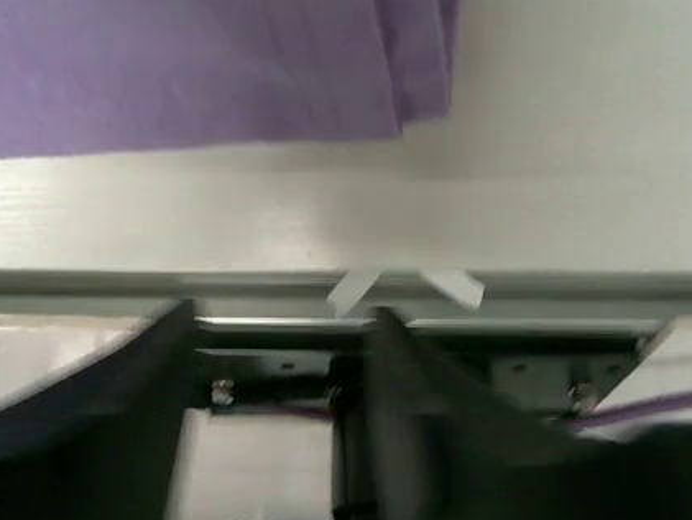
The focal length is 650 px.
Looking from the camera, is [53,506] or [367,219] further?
[367,219]

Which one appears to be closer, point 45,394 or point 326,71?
point 45,394

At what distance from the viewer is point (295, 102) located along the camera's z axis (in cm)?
15.8

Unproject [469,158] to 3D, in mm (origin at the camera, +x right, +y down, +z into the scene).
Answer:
(34, -28, 178)

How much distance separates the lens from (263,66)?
0.148 metres

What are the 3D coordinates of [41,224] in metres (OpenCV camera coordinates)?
(-0.101, -0.012, 0.208)

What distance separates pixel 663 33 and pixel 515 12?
0.110 ft

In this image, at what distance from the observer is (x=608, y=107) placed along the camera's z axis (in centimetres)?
16.1

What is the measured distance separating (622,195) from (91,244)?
172mm

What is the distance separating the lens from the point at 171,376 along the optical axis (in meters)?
0.110

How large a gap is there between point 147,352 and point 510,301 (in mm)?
187

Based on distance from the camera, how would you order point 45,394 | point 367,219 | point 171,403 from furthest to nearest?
1. point 367,219
2. point 171,403
3. point 45,394

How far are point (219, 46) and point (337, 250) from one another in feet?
0.305

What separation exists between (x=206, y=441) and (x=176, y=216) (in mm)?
227

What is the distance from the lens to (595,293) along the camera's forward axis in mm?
261

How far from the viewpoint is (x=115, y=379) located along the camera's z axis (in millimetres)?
94

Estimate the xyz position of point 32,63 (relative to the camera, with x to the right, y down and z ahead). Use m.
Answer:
(-0.074, -0.046, 0.146)

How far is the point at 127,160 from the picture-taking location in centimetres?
17.9

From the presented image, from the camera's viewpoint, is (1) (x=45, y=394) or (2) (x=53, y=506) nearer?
(2) (x=53, y=506)

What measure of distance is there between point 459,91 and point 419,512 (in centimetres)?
10.8

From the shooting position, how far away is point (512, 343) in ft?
0.902

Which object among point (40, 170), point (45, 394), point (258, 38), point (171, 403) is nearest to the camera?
point (45, 394)

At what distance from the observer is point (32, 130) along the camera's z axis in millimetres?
167
